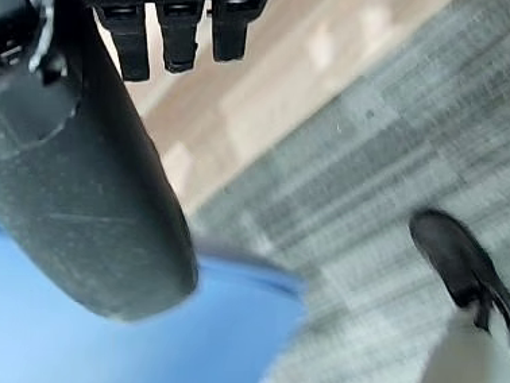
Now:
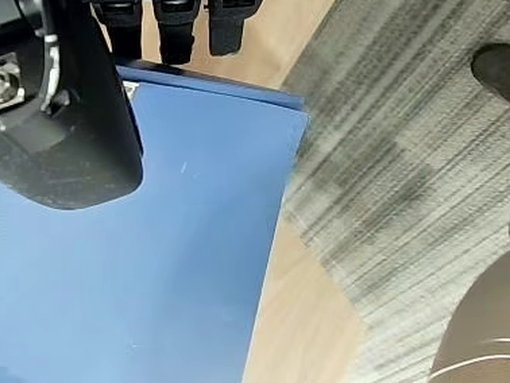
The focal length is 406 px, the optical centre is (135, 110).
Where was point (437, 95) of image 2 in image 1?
[371, 240]
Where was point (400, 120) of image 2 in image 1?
[330, 250]
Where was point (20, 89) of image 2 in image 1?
moved
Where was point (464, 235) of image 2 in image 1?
out of view
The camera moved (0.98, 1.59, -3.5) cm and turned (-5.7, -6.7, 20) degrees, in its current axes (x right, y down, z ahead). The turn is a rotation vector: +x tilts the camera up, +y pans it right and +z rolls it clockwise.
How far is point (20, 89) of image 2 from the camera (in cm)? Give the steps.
Same point in image 1: it moved, so can't triangulate
Depth by eye ≈ 6.2 cm
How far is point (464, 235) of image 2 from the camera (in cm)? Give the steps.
Same point in image 1: out of view, so can't triangulate
Depth by eye ≈ 69.6 cm
